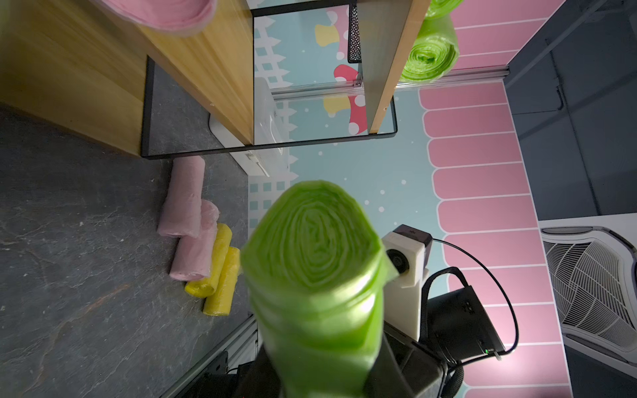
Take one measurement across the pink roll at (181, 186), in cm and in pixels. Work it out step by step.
True size ≈ 12.8 cm
Edges: (178, 236), (183, 157)
Size in pixels = √((183 - 178)² + (236 - 157)²) = 79 px
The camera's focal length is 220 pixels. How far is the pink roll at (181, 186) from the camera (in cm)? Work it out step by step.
Depth = focal length × true size / size in pixels = 220 × 12.8 / 79 = 35.6 cm
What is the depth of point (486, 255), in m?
0.69
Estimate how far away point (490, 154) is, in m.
0.75
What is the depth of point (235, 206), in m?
0.61
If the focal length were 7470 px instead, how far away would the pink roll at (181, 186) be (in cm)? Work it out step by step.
Depth = focal length × true size / size in pixels = 7470 × 12.8 / 79 = 1210.3 cm
